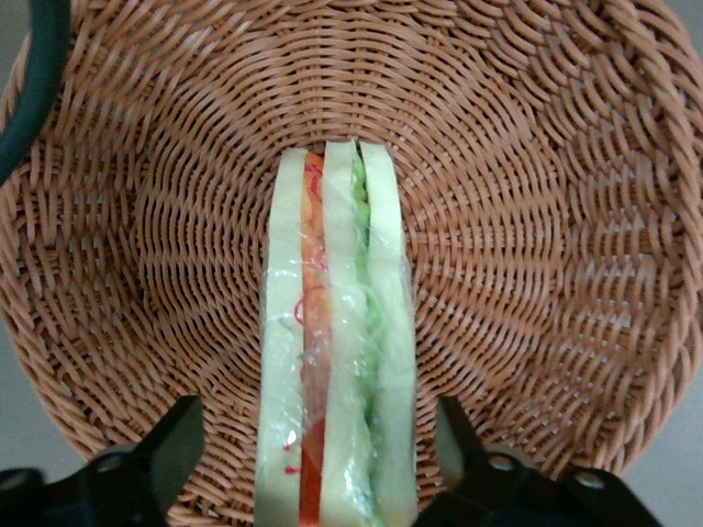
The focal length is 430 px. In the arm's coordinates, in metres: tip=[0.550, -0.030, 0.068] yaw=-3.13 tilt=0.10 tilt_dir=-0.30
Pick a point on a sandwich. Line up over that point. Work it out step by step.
Sandwich: at (334, 350)
Where the gripper would land: (322, 405)
Gap right in the image ≈ 0.008 m
Gap up in the image ≈ 0.031 m
Image right, in the arm's axes = (cos(yaw), sin(yaw)) = (cos(-3.13), sin(-3.13)) = (-1.000, -0.012)
Image up, in the arm's axes = (-sin(yaw), cos(yaw)) = (0.012, -1.000)
Move = gap right × image right + gap up × image up = 0.008 × (-1.000, -0.012) + 0.031 × (0.012, -1.000) = (-0.008, -0.031) m
Target = tip + move = (0.550, -0.030) + (-0.008, -0.031) = (0.542, -0.061) m
Distance to move = √((-0.008)² + (-0.031)²) = 0.032 m
Lined up before the move (within 0.02 m)? 0.032 ≥ 0.02, so no
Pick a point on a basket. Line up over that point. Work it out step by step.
Basket: at (550, 219)
Where the gripper would land: (322, 405)
Gap right in the image ≈ 0.099 m
Gap up in the image ≈ 0.069 m
Image right, in the arm's axes = (cos(yaw), sin(yaw)) = (cos(-3.13), sin(-3.13)) = (-1.000, -0.012)
Image up, in the arm's axes = (-sin(yaw), cos(yaw)) = (0.012, -1.000)
Move = gap right × image right + gap up × image up = 0.099 × (-1.000, -0.012) + 0.069 × (0.012, -1.000) = (-0.098, -0.070) m
Target = tip + move = (0.550, -0.030) + (-0.098, -0.070) = (0.452, -0.100) m
Distance to move = √((-0.098)² + (-0.070)²) = 0.120 m
Lined up before the move (within 0.02 m)? 0.120 ≥ 0.02, so no
